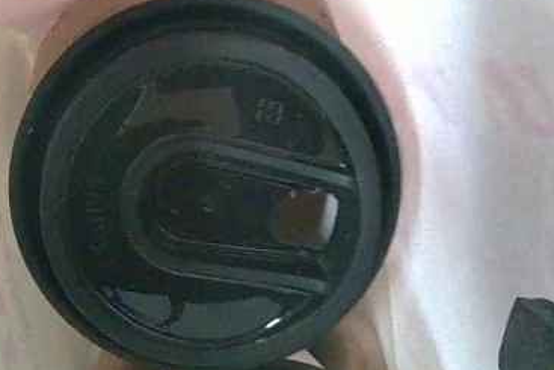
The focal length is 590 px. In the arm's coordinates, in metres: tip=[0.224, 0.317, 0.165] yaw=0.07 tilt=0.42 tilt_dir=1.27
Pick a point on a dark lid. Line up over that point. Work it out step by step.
Dark lid: pixel (207, 166)
Where the gripper would land: (204, 266)
Error right in the picture ≈ 0.002 m
Error up in the picture ≈ 0.022 m
Picture right, in the arm's axes = (cos(yaw), sin(yaw)) = (cos(0.07), sin(0.07)) = (0.998, 0.070)
Picture up, in the arm's axes = (-sin(yaw), cos(yaw)) = (-0.070, 0.998)
Move = error right * picture right + error up * picture up = 0.002 * (0.998, 0.070) + 0.022 * (-0.070, 0.998) = (0.000, 0.022) m
Target = tip + move = (0.224, 0.317) + (0.000, 0.022) = (0.224, 0.339) m
Length of the move = sqrt(0.000^2 + 0.022^2) = 0.022 m
Lined up to begin with (within 0.02 m)? 0.022 >= 0.02, so no
